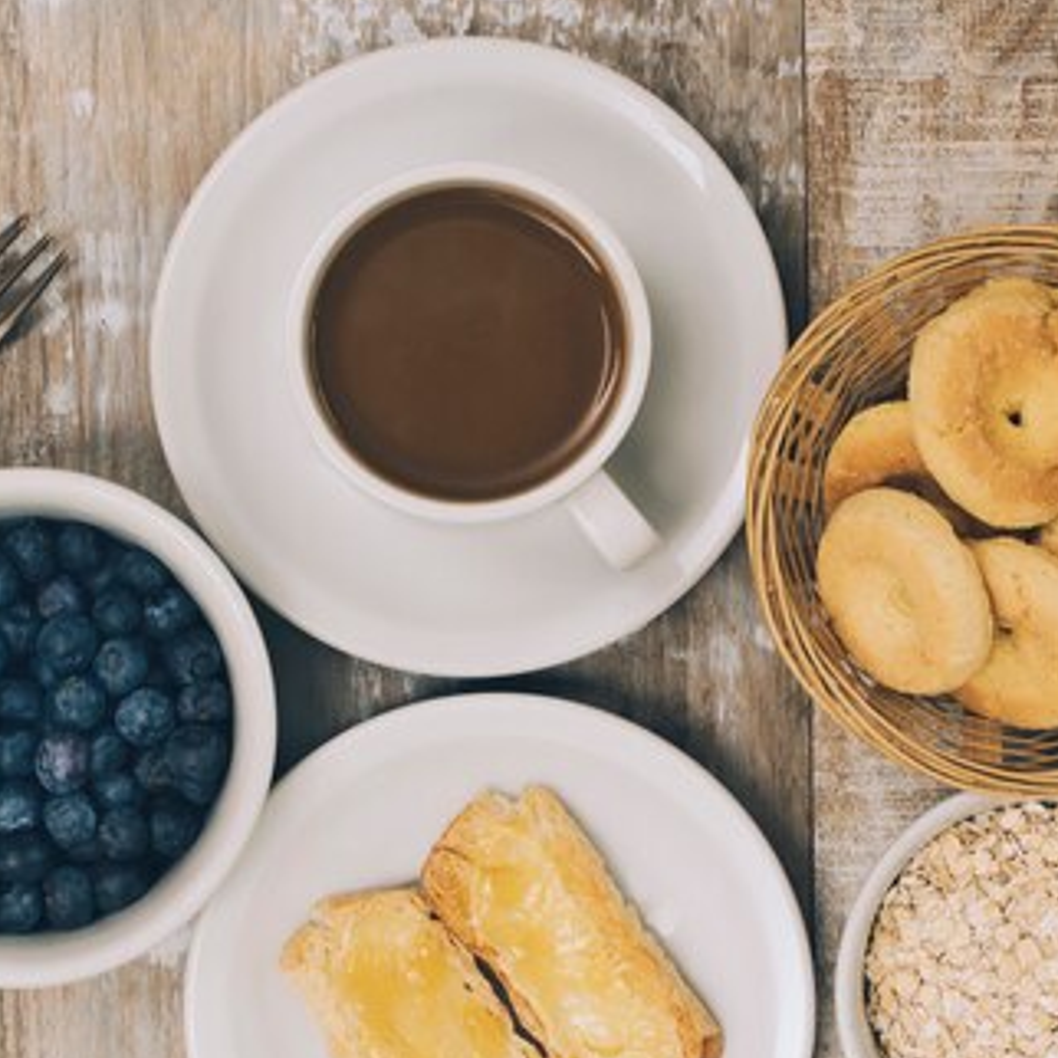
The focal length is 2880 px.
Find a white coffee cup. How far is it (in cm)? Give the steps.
Location: (602, 445)
Edge pixels: (363, 195), (642, 556)
Size in pixels = sqrt((642 - 363)^2 + (556 - 195)^2) = 456 px
Physical size ≈ 10.4 cm
Depth = focal length * physical size / size in pixels = 2880 * 10.4 / 456 = 65.7 cm
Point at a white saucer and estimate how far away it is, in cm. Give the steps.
Location: (369, 540)
Edge pixels: (303, 625), (625, 80)
Size in pixels = sqrt((625 - 303)^2 + (625 - 80)^2) = 633 px
Physical size ≈ 15.2 cm
Depth = focal length * physical size / size in pixels = 2880 * 15.2 / 633 = 69.2 cm
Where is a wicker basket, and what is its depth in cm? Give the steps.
Location: (878, 369)
Edge pixels: (977, 231), (1043, 790)
Size in pixels = sqrt((1043 - 977)^2 + (790 - 231)^2) = 563 px
Physical size ≈ 13.2 cm
Depth = focal length * physical size / size in pixels = 2880 * 13.2 / 563 = 67.5 cm
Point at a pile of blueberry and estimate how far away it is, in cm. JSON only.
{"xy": [24, 727], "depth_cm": 66.8}
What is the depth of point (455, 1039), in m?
0.707
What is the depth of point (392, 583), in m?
0.698
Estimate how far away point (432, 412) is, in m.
0.671
